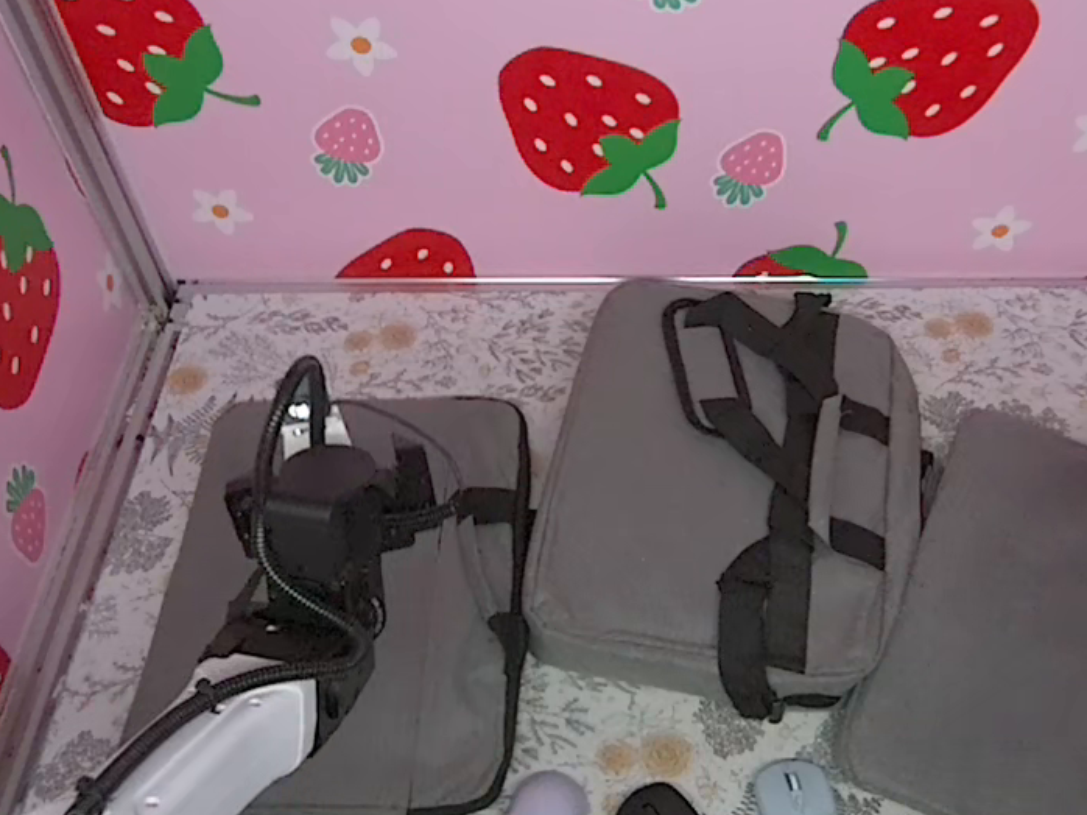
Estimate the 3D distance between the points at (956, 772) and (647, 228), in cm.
62.7
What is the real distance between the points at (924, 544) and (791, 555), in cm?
12.4
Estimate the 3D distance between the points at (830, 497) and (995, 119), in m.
0.43
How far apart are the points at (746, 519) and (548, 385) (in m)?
0.28
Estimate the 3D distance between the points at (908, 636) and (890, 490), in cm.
14.7
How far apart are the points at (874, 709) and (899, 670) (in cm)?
4.1
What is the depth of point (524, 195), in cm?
117.3
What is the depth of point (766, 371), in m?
1.09
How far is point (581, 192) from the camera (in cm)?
118.3
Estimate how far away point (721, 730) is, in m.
0.92
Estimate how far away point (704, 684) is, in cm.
90.5
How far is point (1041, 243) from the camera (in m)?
1.25
